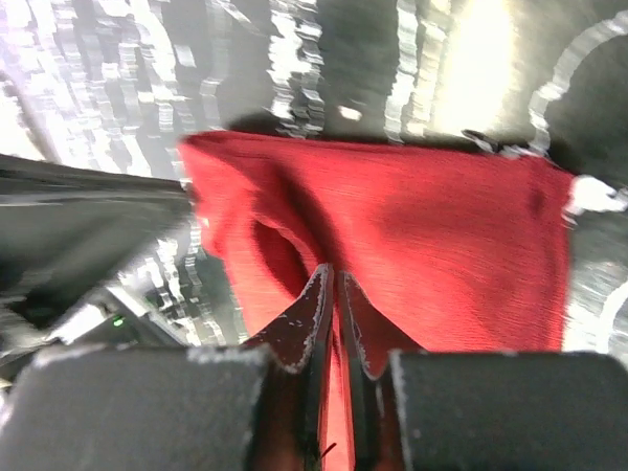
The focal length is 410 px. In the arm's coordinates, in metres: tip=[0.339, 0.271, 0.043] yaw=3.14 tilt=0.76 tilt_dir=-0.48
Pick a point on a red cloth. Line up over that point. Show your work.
Red cloth: pixel (452, 238)
Going straight down, the gripper lands at: (367, 252)
Gap right in the image: about 0.032 m
Gap up in the image: about 0.018 m
Image right, in the arm's axes = (cos(yaw), sin(yaw)) = (cos(3.14), sin(3.14)) = (-1.000, 0.002)
Image up, in the arm's axes = (-sin(yaw), cos(yaw)) = (-0.002, -1.000)
Move = gap right * image right + gap up * image up = 0.032 * (-1.000, 0.002) + 0.018 * (-0.002, -1.000) = (-0.032, -0.018) m
Goal = tip + move = (0.339, 0.271) + (-0.032, -0.018) = (0.307, 0.253) m
Distance to move = sqrt((-0.032)^2 + (-0.018)^2) = 0.037 m
Lined up before moving (within 0.02 m)? 0.037 >= 0.02, so no
